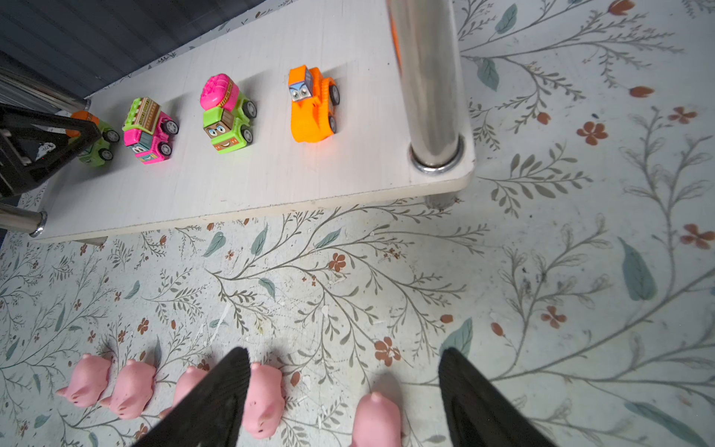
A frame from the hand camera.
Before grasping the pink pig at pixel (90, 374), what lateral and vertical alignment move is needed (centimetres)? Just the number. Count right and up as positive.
[-26.8, -17.2]

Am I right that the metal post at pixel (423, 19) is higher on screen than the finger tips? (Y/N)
Y

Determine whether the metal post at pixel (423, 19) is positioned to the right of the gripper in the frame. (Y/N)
Y

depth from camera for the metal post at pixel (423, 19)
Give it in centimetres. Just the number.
7.1

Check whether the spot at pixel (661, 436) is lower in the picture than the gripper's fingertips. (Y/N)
Y

